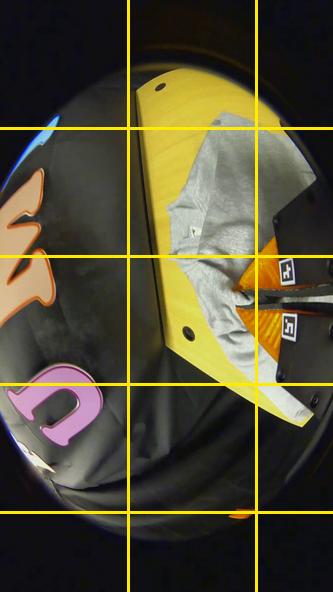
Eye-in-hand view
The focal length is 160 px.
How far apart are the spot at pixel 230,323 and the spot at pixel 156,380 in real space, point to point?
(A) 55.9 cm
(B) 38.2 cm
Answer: (B) 38.2 cm
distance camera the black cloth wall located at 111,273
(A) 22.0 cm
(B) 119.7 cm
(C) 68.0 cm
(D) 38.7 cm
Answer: (D) 38.7 cm
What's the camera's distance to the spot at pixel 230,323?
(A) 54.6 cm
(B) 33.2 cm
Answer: (B) 33.2 cm
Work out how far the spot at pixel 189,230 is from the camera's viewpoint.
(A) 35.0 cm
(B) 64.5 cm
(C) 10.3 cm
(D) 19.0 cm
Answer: (A) 35.0 cm
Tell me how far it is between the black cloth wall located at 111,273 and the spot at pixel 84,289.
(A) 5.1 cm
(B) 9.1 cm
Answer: (B) 9.1 cm
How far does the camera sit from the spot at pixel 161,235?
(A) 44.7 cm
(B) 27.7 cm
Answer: (A) 44.7 cm
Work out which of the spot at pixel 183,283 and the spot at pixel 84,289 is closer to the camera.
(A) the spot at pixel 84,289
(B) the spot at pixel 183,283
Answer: (A) the spot at pixel 84,289
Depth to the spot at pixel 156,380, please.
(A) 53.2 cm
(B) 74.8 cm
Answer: (A) 53.2 cm
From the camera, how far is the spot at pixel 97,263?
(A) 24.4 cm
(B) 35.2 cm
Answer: (B) 35.2 cm
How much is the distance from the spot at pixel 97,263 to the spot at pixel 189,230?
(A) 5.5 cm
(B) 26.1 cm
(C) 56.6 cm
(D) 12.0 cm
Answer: (B) 26.1 cm
